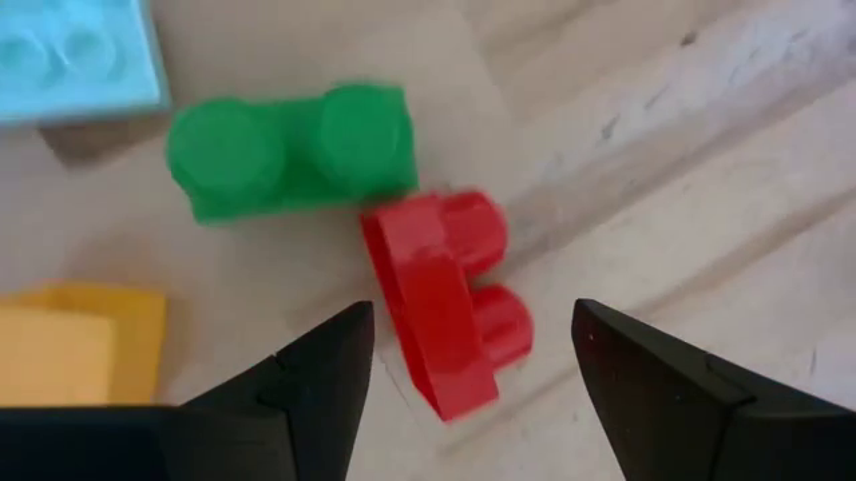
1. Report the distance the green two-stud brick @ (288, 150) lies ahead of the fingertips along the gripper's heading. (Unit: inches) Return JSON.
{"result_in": 0.5}
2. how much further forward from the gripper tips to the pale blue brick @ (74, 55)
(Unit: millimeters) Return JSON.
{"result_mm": 26}
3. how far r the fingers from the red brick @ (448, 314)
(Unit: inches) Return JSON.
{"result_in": 0.4}
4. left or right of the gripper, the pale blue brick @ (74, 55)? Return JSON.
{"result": "left"}
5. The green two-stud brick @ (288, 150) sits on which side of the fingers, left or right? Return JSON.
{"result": "left"}
